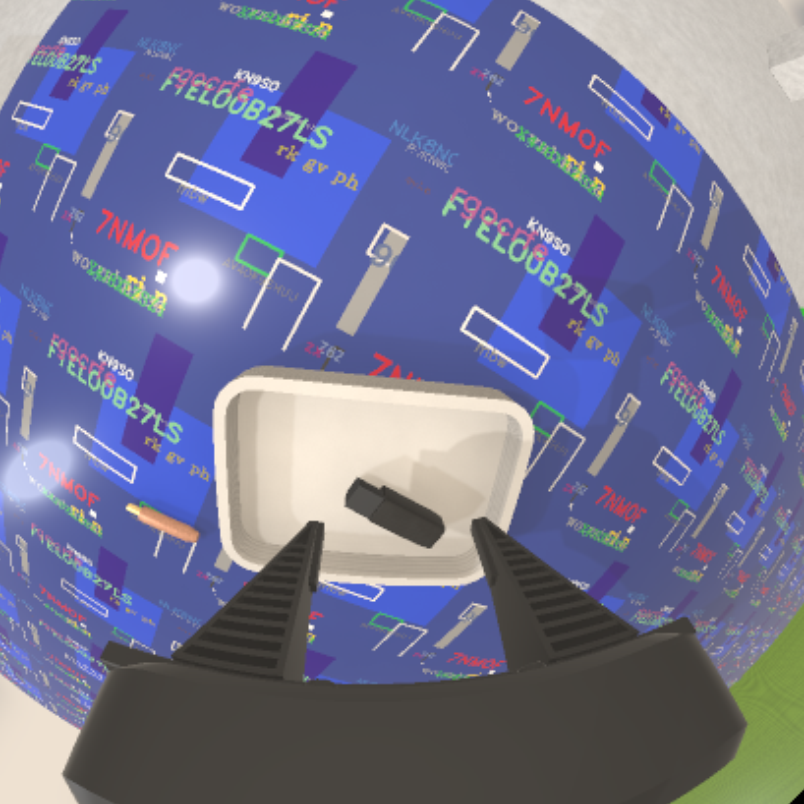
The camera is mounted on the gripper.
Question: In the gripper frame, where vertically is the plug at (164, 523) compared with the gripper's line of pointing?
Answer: Down by 6.8 centimetres.

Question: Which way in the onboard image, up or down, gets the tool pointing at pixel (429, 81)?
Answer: Up.

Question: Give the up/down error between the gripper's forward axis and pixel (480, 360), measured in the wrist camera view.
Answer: Up by 2.8 centimetres.

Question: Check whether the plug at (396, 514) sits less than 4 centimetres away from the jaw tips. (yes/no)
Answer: No.

